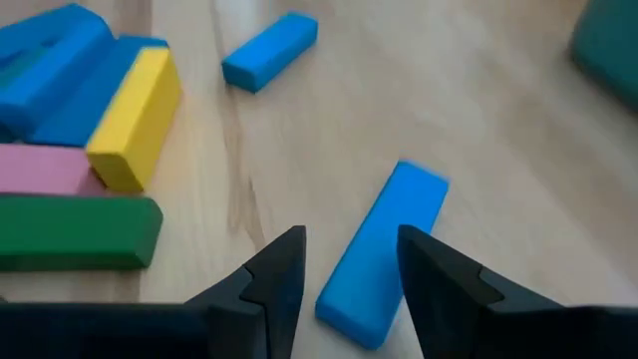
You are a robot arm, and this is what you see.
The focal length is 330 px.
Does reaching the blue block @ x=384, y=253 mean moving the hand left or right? right
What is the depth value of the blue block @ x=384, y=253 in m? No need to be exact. roughly 0.12 m
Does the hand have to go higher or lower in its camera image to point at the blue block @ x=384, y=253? down
